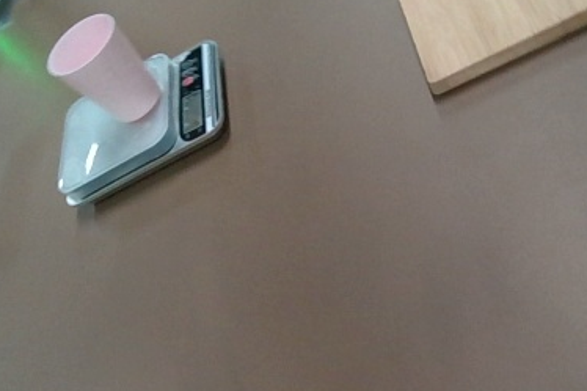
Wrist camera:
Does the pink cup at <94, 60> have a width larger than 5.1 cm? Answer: Yes
